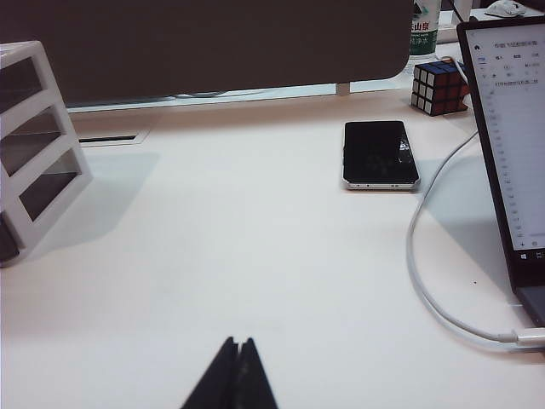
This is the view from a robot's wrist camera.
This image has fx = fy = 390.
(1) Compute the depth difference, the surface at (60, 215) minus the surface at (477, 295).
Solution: Around 13.1 cm deeper.
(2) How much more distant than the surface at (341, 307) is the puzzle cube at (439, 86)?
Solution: Around 24.4 cm, I think.
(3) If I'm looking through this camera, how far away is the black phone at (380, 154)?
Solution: It's roughly 44.3 cm from the lens.
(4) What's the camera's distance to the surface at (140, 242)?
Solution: I'd say 36.0 cm.
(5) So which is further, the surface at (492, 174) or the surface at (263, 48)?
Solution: The surface at (263, 48) is deeper.
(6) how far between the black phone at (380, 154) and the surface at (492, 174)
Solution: Straight line: 17.6 cm.
